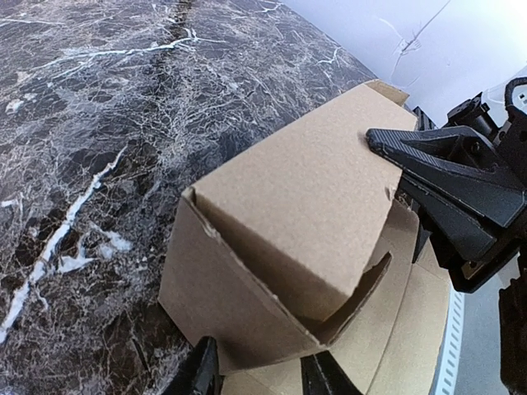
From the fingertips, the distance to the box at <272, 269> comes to 45 millimetres.
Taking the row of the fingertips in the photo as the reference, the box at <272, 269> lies above it.
